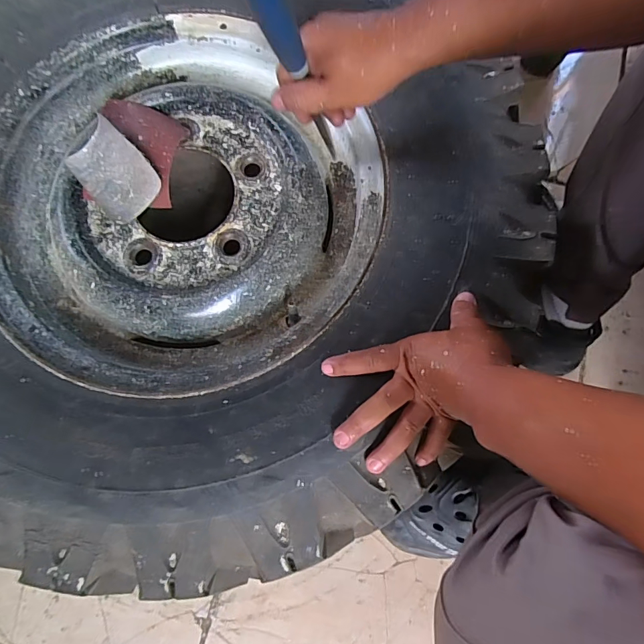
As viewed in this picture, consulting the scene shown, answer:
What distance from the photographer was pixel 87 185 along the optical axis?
0.453 m

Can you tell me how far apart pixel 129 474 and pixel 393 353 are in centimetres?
24.4

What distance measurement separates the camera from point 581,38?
0.911 ft

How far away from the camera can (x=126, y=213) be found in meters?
0.450

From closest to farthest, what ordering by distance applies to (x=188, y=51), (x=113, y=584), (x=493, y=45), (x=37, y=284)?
1. (x=493, y=45)
2. (x=113, y=584)
3. (x=37, y=284)
4. (x=188, y=51)

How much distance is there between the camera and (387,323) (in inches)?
15.10

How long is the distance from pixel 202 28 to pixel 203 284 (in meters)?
0.314

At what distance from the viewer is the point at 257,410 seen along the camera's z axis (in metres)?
0.370

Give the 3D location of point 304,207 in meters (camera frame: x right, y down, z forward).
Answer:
(-0.019, -0.124, 0.451)

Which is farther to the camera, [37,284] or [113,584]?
[37,284]

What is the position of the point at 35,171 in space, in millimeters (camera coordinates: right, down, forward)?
(-340, -179, 492)

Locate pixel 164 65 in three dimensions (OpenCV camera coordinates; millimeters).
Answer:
(-197, -321, 519)

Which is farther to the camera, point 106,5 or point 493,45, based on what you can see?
point 106,5

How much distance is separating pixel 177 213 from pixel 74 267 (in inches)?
8.44

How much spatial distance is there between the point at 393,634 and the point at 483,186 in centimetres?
52.6

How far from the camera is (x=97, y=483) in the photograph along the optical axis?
1.134 ft

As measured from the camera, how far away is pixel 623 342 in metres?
0.586

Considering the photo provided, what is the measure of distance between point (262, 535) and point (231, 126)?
0.436m

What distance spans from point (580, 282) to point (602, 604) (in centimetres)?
38.5

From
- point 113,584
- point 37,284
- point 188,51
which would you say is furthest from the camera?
point 188,51

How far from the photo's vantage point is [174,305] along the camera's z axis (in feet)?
1.394

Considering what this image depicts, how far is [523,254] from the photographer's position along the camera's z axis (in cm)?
40.5
